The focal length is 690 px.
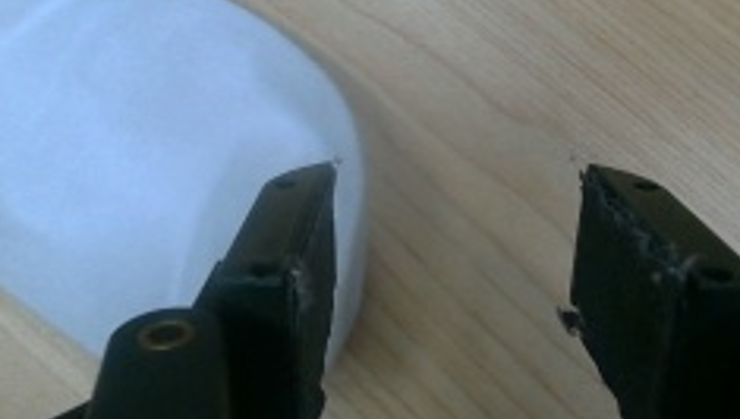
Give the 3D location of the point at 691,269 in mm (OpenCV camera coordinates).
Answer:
(35, 7, 74)

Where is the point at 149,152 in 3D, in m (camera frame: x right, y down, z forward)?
(-0.053, -0.014, 0.166)

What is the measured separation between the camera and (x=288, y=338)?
7.6 cm

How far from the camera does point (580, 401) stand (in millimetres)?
159

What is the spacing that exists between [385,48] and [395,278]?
0.06m

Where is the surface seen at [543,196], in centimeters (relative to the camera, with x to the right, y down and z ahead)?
(4.3, -0.3, 16.7)

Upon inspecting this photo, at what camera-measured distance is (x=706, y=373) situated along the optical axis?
0.07 m

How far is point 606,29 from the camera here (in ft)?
0.57

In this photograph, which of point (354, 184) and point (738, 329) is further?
point (354, 184)

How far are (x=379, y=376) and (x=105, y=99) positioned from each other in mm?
94

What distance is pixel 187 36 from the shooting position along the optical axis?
17.2cm

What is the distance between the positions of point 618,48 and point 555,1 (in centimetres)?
2.0

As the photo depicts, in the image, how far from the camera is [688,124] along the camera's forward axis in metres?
0.17

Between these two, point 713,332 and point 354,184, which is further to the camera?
point 354,184

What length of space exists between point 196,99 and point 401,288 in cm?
6.8

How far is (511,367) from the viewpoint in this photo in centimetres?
16.1

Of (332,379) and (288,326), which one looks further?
(332,379)

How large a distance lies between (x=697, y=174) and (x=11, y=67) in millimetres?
172

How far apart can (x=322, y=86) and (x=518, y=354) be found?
0.263 feet

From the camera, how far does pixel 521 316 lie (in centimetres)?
16.2

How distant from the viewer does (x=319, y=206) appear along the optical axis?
3.70 inches
